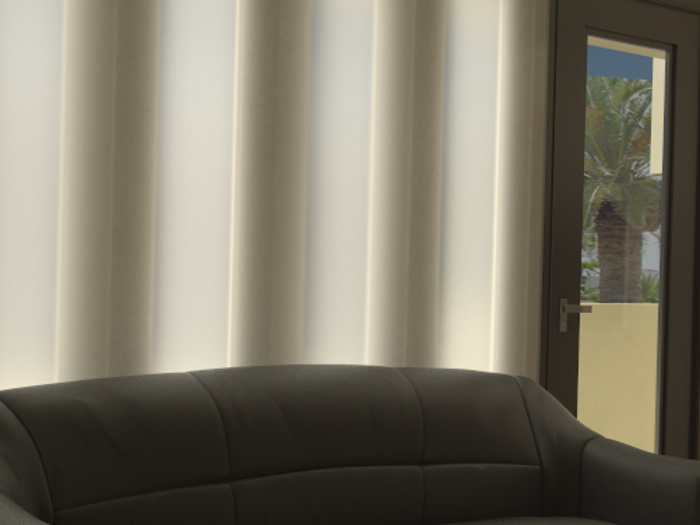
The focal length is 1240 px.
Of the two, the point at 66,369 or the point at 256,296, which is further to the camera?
the point at 256,296

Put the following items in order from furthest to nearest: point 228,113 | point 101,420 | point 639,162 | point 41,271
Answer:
1. point 639,162
2. point 228,113
3. point 41,271
4. point 101,420

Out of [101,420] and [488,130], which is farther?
[488,130]

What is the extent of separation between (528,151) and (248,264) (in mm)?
1281

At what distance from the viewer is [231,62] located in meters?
3.98

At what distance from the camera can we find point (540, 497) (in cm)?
413

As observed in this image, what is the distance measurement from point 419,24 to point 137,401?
69.4 inches

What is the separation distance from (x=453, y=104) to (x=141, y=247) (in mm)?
1314

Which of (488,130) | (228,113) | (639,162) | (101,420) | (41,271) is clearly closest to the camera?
(101,420)

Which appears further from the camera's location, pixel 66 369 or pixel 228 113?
pixel 228 113

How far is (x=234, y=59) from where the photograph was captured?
3.99 m

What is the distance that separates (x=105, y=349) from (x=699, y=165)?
2803 millimetres

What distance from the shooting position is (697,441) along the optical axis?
5.26 m

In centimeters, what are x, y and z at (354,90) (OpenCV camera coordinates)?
(2, -59, 424)

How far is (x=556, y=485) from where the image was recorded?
13.6ft

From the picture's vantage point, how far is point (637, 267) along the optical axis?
5.13 metres

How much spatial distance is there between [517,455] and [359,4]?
1.62 m

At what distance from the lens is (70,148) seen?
3.70 m

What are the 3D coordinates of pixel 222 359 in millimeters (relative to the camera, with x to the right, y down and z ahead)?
(-400, 309, 3968)

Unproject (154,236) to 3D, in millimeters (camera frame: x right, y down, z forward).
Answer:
(-592, -78, 3841)

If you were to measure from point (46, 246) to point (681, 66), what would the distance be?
2.88 metres

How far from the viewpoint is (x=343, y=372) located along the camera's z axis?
388cm

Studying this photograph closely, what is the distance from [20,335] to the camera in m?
3.61
